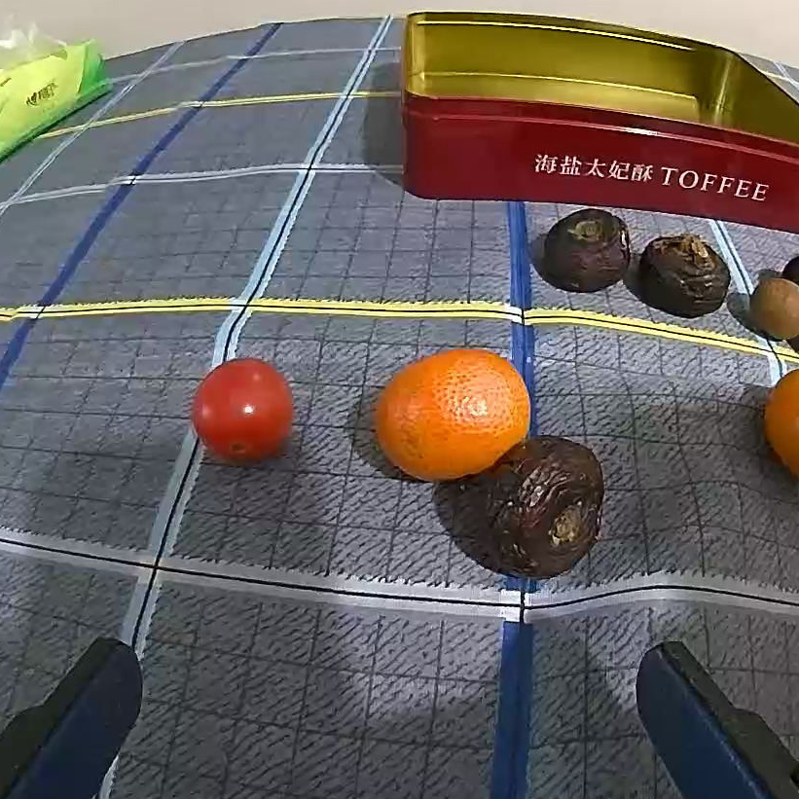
Q: Could the gripper sweep through the whole right half of the photo and hit the green tissue pack?
A: No.
Q: In standard image coordinates, where y grows downward, which of the red tomato near (241,407) or the green tissue pack has the smaller y value?
A: The green tissue pack.
Q: When the green tissue pack is pulled away from the dark wrinkled fruit near (588,244), which side of the green tissue pack goes first, left or right?
A: Left.
Q: If a line-scan sensor read this frame column by column starting from the left edge, which would it capture first, the red tomato near (241,407) or the dark wrinkled fruit near (588,244)?
A: The red tomato.
Q: With a gradient filter shading the lower part of the frame, which of the green tissue pack or the red tomato near (241,407) receives heavier shading?
A: The red tomato.
